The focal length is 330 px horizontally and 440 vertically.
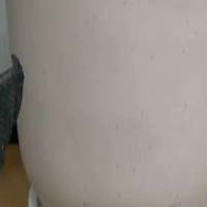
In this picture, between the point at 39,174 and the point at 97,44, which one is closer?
the point at 97,44

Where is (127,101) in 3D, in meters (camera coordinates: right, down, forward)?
(0.032, -0.003, 0.426)

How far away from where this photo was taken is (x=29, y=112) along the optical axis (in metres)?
0.509

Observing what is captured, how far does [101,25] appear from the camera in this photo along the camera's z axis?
1.328ft

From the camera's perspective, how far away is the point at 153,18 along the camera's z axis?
401 millimetres

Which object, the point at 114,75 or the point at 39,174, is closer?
the point at 114,75

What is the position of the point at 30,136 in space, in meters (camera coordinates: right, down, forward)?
(-0.111, 0.038, 0.523)

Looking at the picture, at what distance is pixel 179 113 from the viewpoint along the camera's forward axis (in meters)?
0.440

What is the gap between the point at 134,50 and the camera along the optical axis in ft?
1.341

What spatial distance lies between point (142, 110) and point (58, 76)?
119 mm

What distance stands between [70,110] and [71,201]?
0.114m

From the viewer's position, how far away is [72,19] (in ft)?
1.360

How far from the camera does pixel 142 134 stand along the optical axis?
43.8cm

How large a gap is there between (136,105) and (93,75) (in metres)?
0.063

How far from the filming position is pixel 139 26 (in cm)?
40.2

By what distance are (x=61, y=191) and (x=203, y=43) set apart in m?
0.264
